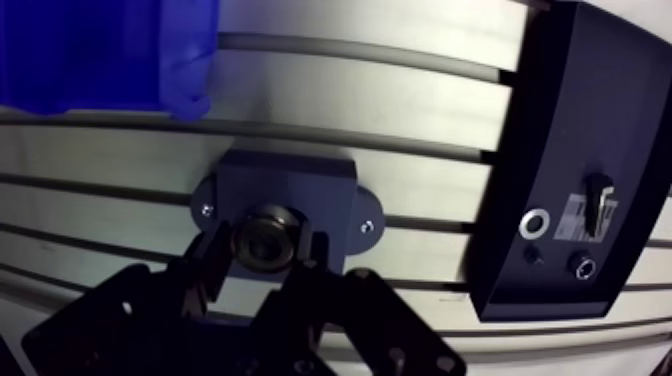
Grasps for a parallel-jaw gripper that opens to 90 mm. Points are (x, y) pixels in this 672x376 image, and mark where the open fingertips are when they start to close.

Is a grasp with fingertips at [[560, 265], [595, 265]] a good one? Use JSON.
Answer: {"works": true}

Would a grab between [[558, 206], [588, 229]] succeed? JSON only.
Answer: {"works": false, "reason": "misses"}

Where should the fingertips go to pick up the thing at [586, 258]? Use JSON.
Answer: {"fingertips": [[560, 261], [598, 264]]}

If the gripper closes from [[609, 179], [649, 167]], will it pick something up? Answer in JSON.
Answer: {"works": false, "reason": "misses"}

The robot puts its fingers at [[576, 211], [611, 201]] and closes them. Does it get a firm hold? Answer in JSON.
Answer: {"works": true}

